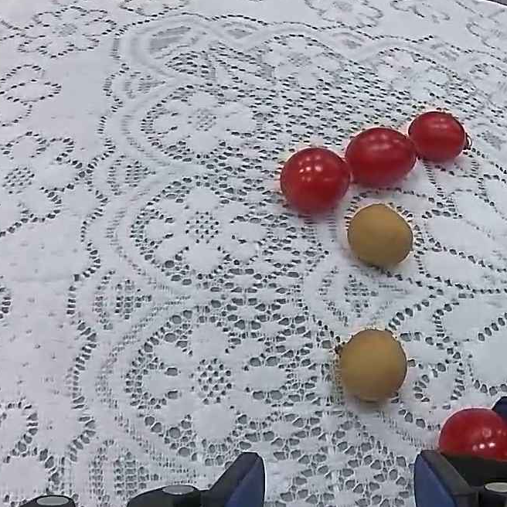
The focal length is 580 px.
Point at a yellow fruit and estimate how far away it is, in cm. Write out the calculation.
Position in the image: (372, 364)
Edge pixels: (372, 329), (372, 401)
Size in the image = 401 − 329 = 72 px
Physical size ≈ 2.6 cm
Distance from the camera = focal length × physical size ÷ size in the image = 580 × 2.6 ÷ 72 = 20.9 cm
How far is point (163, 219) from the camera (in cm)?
24.3
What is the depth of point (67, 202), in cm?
23.5
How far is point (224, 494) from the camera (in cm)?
11.3
